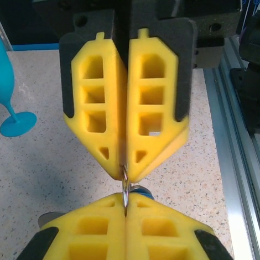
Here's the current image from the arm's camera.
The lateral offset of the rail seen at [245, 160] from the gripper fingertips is 183mm to the right.
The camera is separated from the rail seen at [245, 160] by 329mm.
